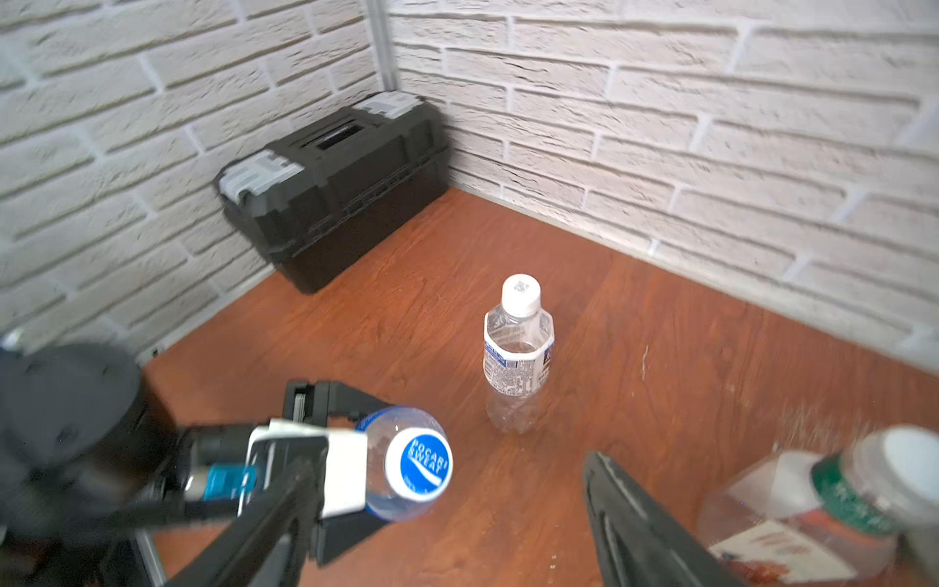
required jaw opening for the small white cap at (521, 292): 3.4 cm
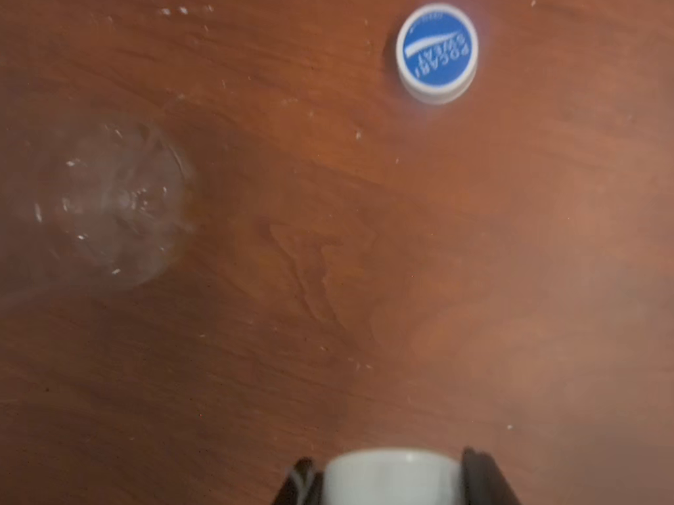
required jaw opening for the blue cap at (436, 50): 3.2 cm
